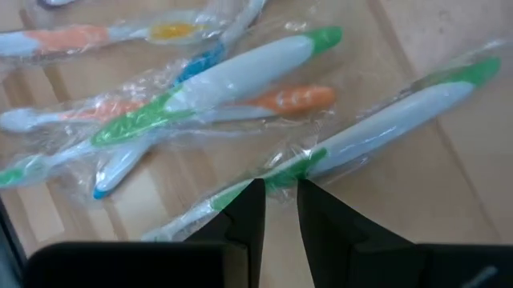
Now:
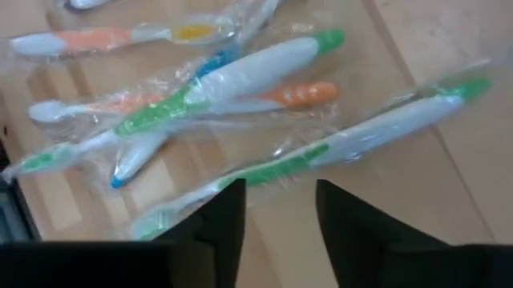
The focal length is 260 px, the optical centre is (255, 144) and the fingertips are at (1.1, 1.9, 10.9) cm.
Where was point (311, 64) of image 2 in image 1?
[305, 66]
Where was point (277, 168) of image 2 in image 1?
[272, 180]
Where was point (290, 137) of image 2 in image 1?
[283, 145]
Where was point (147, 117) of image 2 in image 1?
[124, 127]
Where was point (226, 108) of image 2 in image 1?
[211, 116]
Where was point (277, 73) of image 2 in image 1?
[267, 77]
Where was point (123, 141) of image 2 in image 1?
[101, 151]
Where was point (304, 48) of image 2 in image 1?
[296, 48]
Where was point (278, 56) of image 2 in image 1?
[267, 58]
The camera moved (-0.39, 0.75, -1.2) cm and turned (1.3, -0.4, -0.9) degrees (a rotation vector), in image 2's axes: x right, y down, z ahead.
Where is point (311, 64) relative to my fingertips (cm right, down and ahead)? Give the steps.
Same point in image 1: (305, 66)
Lens distortion: small
Corrected for the turn = (305, 66) rotated by (-1.3, 0.4, 0.9) degrees = (308, 73)
Parallax in y = 73 − 64 = 9 px, too small to triangulate
Depth by eye ≈ 12.0 cm
Right of the camera = (x − centre x) × depth ÷ focal length = (311 − 255) × 12.0 ÷ 260 = 2.6 cm
Down from the camera = (y − centre y) × depth ÷ focal length = (64 − 144) × 12.0 ÷ 260 = -3.7 cm
From the fingertips = (right, down, depth) − fingertips = (2.6, -3.7, 12.0) − (1.1, 1.9, 10.9) = (1.5, -5.6, 1.1) cm
Between the fingers? no
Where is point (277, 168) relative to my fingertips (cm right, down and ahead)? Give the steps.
Same point in image 1: (272, 180)
Lens distortion: small
Corrected for the turn = (272, 180) rotated by (-1.3, 0.4, 0.9) degrees = (273, 186)
Parallax in y = 186 − 168 = 18 px
Pixels from centre = 186 − 144 = 42 px
Depth = (focal length × move down − pixels from centre × move ahead) ÷ parallax = (260 × 0.75 − 42 × (-1.2)) ÷ 18 = (195 − (-50.4)) ÷ 18 = 245.4 ÷ 18 = 13.6 cm
Right of the camera = (x − centre x) × depth ÷ focal length = (277 − 255) × 13.6 ÷ 260 = 1.2 cm
Down from the camera = (y − centre y) × depth ÷ focal length = (168 − 144) × 13.6 ÷ 260 = 1.3 cm
From the fingertips = (right, down, depth) − fingertips = (1.2, 1.3, 13.6) − (1.1, 1.9, 10.9) = (0.1, -0.6, 2.7) cm
Between the fingers? no
